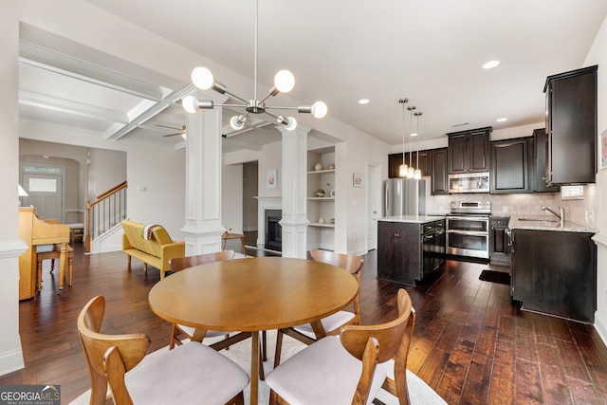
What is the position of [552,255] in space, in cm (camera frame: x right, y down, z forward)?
(255, 54, 268)

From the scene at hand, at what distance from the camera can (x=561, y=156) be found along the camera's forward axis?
2.60 metres

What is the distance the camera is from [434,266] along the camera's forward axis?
4.10 meters

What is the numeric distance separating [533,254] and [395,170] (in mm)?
4070

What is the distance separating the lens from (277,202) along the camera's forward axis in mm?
6676

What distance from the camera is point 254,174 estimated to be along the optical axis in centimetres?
994

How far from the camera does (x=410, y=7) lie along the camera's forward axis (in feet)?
6.85

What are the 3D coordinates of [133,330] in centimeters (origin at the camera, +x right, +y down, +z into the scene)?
(-150, 113, 230)

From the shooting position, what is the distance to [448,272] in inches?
169

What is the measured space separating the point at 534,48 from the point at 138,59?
12.6 ft

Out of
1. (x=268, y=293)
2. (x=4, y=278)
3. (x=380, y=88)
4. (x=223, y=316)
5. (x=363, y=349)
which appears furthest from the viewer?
(x=380, y=88)

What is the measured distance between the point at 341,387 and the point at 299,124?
356 centimetres

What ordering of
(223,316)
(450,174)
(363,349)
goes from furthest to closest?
(450,174), (223,316), (363,349)

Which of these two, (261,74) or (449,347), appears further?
(261,74)

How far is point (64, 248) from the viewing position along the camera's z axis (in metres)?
3.31

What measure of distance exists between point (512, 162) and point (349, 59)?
4235mm

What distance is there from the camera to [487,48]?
2.63 m

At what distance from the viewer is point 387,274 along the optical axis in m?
3.91

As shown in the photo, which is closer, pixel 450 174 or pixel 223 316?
pixel 223 316

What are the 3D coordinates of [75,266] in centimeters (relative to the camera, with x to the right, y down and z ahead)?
(-398, 111, 457)

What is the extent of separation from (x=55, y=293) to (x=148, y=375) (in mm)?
3234

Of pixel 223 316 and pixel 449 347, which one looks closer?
pixel 223 316

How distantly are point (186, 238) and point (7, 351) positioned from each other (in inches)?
59.9
